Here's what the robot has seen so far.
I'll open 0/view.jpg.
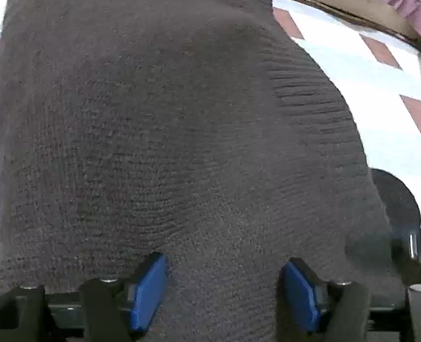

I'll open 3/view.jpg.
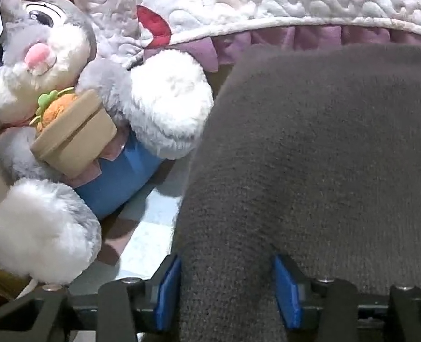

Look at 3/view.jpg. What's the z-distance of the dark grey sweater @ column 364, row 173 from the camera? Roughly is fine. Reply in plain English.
Approximately 6 inches.
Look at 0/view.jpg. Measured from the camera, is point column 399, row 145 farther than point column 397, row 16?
no
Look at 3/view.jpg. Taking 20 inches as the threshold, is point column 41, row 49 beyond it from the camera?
no
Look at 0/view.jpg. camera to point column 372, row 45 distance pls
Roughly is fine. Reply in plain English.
About 20 inches.
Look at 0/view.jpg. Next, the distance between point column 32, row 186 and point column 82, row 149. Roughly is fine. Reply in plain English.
Somewhere around 1 inch.
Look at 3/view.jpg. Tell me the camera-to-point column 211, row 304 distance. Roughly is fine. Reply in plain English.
Around 5 inches.
